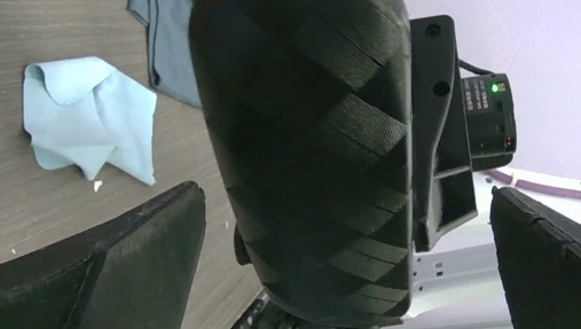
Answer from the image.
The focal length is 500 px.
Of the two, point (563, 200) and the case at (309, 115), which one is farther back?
point (563, 200)
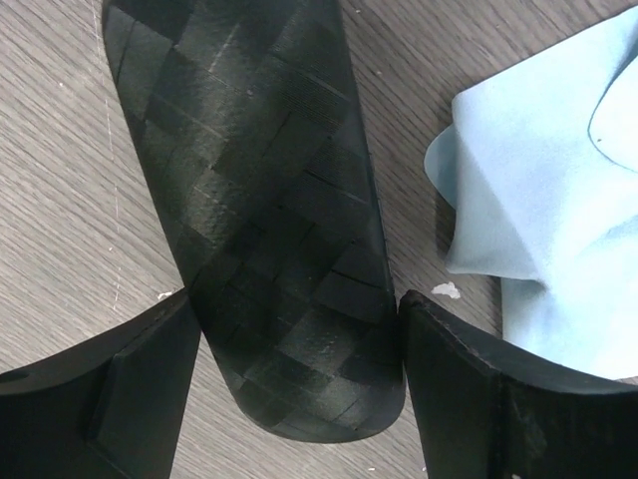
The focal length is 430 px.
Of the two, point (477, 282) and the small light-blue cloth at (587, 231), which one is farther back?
point (477, 282)
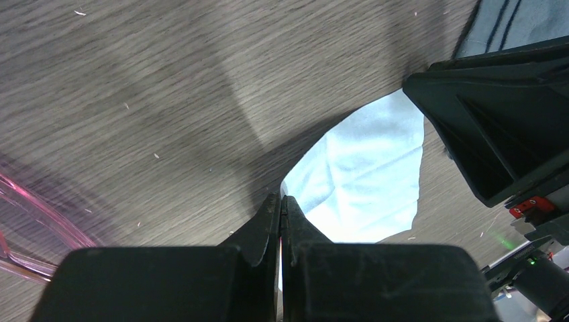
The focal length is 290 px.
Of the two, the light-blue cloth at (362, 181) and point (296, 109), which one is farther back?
the light-blue cloth at (362, 181)
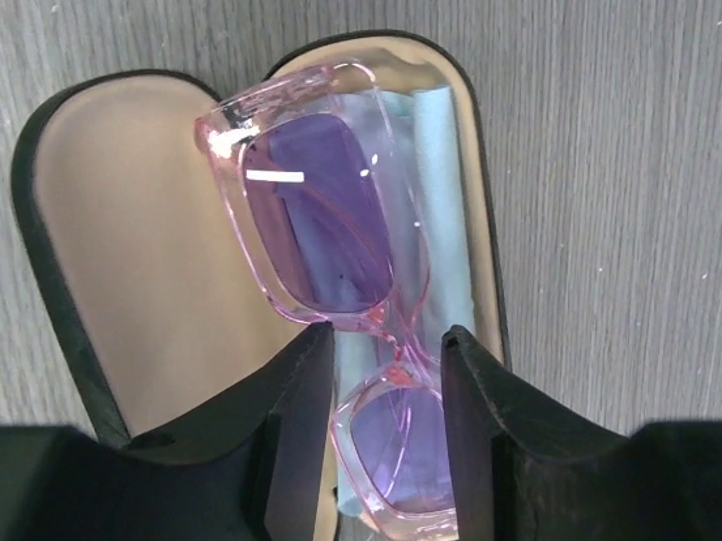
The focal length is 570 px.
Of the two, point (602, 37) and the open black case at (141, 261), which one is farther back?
point (602, 37)
